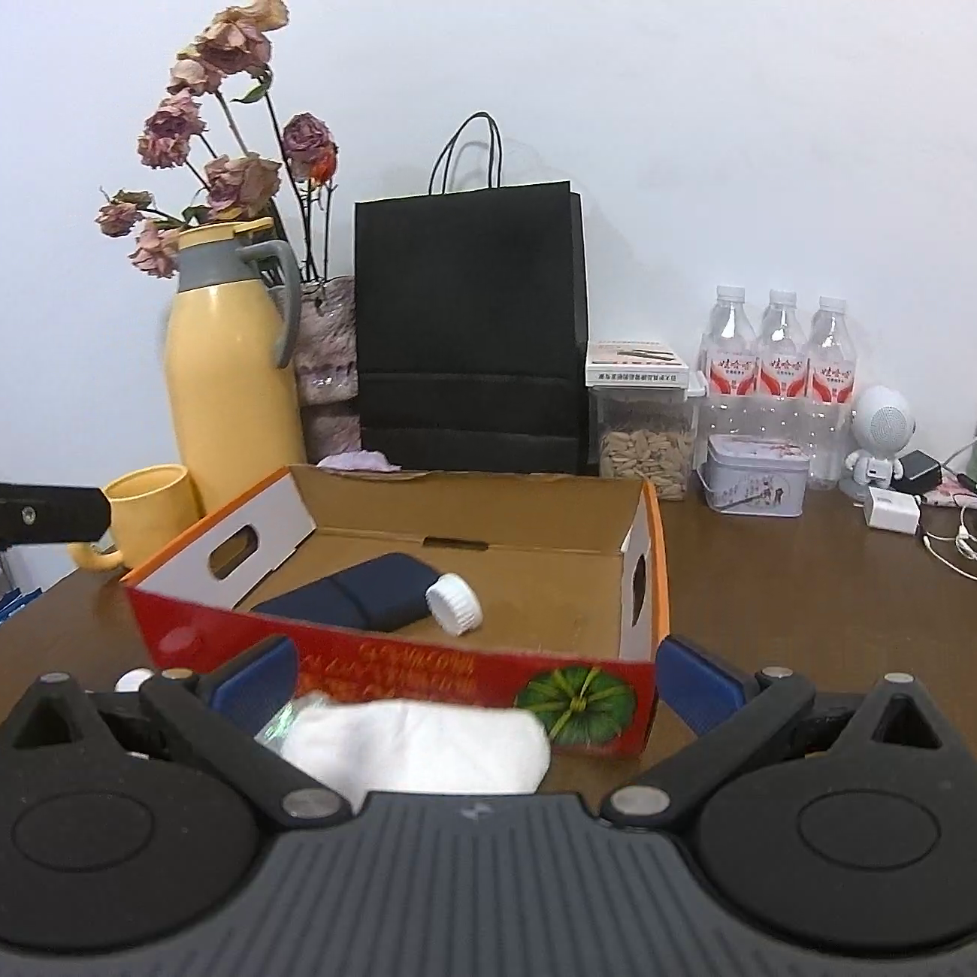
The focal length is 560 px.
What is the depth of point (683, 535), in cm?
49.3
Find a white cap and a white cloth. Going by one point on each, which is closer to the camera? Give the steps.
White cap: pixel (452, 602), depth ~ 35.2 cm
White cloth: pixel (390, 744), depth ~ 22.2 cm
Compare the depths: 22.2 < 35.2
Closer: white cloth
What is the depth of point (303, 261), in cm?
62.1
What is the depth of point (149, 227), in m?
0.495
